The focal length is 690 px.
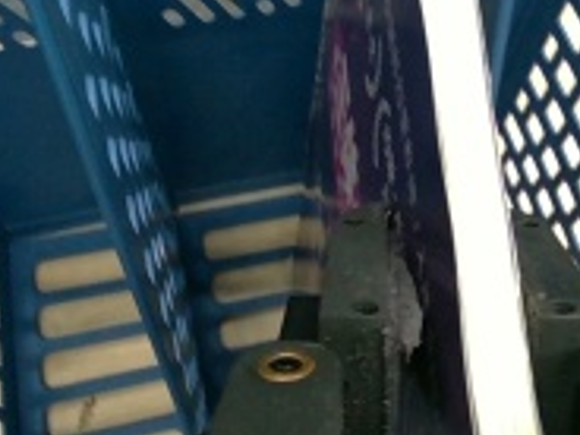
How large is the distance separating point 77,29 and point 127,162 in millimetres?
48

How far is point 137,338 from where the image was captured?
34.3 cm

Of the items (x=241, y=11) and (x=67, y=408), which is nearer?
(x=241, y=11)

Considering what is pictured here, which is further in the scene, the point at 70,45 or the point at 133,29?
the point at 133,29

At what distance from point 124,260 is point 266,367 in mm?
91

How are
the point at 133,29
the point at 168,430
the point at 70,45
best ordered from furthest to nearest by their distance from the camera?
the point at 168,430 → the point at 133,29 → the point at 70,45

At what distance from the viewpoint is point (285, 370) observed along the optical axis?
0.244ft

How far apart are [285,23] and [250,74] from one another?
0.031 metres

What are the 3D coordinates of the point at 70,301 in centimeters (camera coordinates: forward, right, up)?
(35.2, -10.6, -4.1)

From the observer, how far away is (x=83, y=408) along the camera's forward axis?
0.329 meters

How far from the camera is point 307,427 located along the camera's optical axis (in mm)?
64

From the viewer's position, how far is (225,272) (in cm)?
35.8

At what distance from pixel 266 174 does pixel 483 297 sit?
299mm

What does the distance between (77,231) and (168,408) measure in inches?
4.08

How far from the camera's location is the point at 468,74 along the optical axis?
0.272 feet

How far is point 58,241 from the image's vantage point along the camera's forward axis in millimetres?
363

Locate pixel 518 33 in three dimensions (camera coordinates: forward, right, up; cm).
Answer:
(28.8, 9.9, 8.0)

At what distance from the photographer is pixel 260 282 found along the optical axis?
14.00 inches

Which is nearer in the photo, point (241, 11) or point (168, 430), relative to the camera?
point (241, 11)

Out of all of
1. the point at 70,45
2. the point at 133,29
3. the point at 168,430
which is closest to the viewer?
the point at 70,45

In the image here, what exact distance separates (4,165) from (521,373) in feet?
0.926

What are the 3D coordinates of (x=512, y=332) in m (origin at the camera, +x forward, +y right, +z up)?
(0.071, 0.024, -0.012)

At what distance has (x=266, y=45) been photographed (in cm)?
27.3
